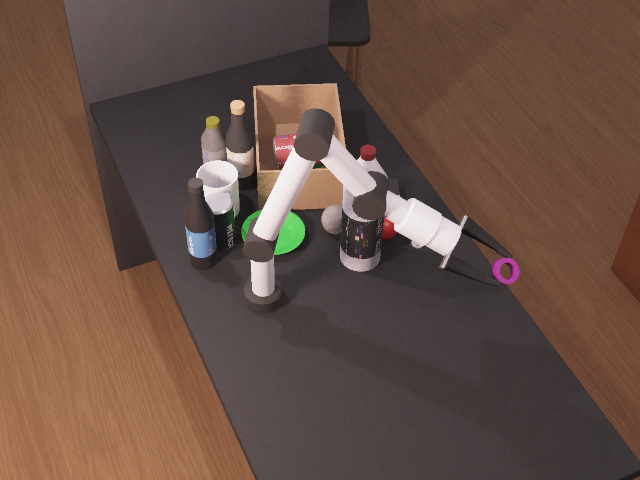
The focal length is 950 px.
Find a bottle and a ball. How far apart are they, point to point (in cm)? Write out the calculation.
Bottle: pixel (200, 228), depth ≈ 192.7 cm
Ball: pixel (332, 219), depth ≈ 205.4 cm
Gap in the image plane ≈ 27.1 cm
Depth gap = 205.4 - 192.7 = 12.7 cm
Total distance = sqrt(gap in the image plane^2 + depth gap^2) = sqrt(27.1^2 + 12.7^2) = 29.9 cm
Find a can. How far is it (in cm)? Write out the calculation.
Location: (222, 219)
Edge pixels: (217, 192), (230, 247)
Span in pixels = sqrt((230 - 217)^2 + (247 - 192)^2) = 57 px
Real span ≈ 12.8 cm
Depth = focal length * real span / span in pixels = 950 * 12.8 / 57 = 213.3 cm
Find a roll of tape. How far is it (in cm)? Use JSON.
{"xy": [513, 270], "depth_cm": 179.4}
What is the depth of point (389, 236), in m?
2.062
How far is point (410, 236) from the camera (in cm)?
173.6
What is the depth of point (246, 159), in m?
2.122
